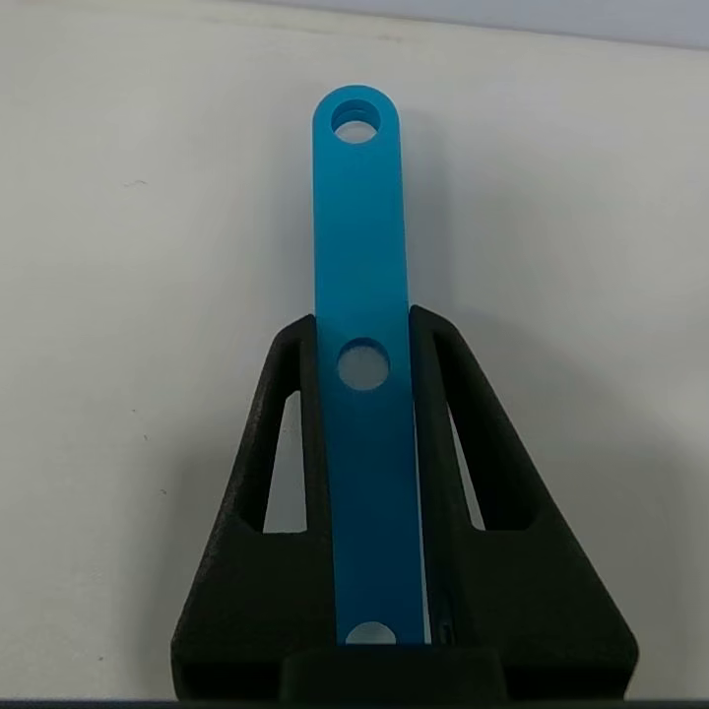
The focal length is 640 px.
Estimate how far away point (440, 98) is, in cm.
14.8
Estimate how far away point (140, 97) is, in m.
0.154
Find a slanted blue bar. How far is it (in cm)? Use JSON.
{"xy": [358, 193], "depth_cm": 12.9}
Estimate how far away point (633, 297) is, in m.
0.135
